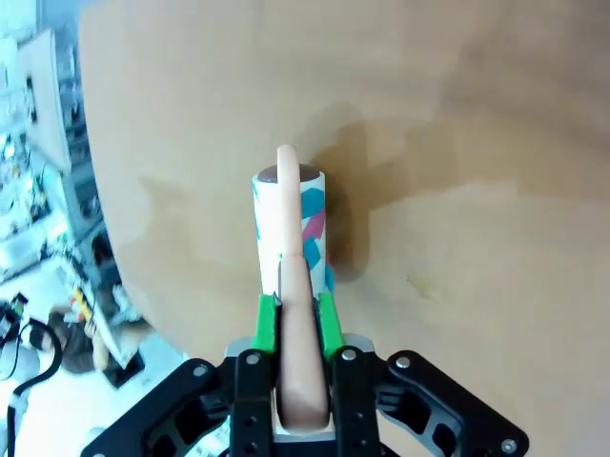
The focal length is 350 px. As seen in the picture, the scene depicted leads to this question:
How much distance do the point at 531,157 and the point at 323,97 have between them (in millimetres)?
136

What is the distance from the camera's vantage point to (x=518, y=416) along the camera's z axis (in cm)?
21.9

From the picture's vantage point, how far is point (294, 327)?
13.4 centimetres

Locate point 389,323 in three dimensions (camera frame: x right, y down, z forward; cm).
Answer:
(6.7, 7.1, 26.5)

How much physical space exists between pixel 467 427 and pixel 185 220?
377 mm

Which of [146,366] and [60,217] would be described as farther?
[146,366]

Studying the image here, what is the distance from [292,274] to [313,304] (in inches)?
0.95

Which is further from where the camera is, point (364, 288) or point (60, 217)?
point (60, 217)

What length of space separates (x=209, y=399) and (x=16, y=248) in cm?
159.9

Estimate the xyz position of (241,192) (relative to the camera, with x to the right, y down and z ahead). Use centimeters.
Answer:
(-5.8, -3.9, 31.1)

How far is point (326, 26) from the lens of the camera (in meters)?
0.191

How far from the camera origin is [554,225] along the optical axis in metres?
0.158

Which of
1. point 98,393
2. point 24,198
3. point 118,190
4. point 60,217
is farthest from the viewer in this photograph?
point 98,393

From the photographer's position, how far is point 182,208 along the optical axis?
1.276ft

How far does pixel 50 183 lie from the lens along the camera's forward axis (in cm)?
134.6

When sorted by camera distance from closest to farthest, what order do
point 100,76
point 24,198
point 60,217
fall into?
point 100,76, point 60,217, point 24,198

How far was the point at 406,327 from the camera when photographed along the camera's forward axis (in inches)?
10.08

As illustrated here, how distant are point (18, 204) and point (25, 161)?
313 mm

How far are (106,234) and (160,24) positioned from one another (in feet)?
4.954

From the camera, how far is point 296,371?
115 mm

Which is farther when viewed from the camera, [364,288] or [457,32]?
[364,288]

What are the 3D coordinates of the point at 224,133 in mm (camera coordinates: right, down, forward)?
(-72, -91, 293)

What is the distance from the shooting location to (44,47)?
0.929 meters
